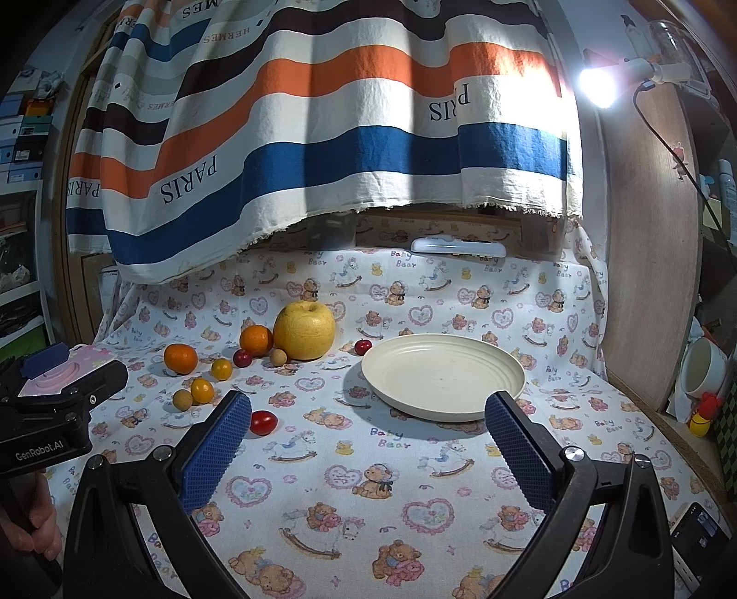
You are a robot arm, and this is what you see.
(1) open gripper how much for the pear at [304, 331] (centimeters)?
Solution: 8.5 cm
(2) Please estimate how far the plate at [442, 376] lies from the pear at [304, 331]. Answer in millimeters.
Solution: 184 mm
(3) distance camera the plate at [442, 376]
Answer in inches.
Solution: 13.1 in
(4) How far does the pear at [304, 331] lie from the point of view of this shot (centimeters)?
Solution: 36.0 cm
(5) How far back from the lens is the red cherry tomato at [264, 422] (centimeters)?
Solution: 23.0 cm
